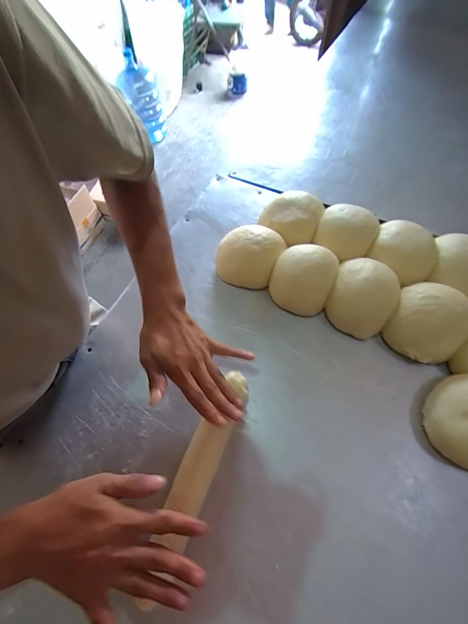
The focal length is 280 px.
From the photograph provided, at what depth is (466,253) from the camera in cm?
40.2

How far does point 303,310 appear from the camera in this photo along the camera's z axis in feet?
1.40

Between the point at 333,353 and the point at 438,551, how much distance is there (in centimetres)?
23.7

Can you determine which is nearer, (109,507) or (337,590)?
(109,507)

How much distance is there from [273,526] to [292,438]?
0.10 meters

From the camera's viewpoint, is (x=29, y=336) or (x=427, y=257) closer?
(x=29, y=336)

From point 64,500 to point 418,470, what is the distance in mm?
385

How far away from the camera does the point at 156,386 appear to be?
0.30 metres

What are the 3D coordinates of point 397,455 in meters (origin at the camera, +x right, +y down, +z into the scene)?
(0.202, 0.177, 0.344)

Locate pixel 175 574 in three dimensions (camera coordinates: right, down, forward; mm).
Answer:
(-53, 239, 254)

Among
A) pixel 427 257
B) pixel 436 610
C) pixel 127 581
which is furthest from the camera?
pixel 427 257

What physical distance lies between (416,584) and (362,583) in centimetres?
5.5

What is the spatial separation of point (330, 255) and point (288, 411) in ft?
0.77

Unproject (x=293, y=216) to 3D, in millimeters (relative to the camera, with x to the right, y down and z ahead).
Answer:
(100, -162, 472)

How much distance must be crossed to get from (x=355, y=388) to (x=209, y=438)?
0.21 metres

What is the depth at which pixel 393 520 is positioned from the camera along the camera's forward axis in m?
0.31

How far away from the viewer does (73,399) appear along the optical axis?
1.278 feet

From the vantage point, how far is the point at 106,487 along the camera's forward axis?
10.34 inches

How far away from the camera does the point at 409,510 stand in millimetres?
316

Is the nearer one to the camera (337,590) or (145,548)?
(145,548)

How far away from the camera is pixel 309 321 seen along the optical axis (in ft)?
1.43

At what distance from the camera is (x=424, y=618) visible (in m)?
0.28

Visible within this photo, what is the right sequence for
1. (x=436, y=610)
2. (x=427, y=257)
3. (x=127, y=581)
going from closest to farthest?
(x=127, y=581) < (x=436, y=610) < (x=427, y=257)
